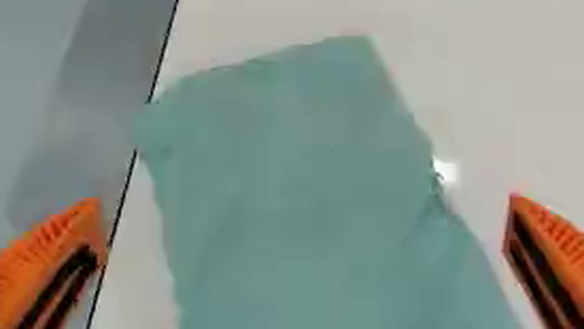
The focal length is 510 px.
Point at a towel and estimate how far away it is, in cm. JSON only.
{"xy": [308, 260], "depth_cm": 28.5}
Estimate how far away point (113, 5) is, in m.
1.276
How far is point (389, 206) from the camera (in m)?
0.296
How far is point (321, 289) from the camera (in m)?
0.279
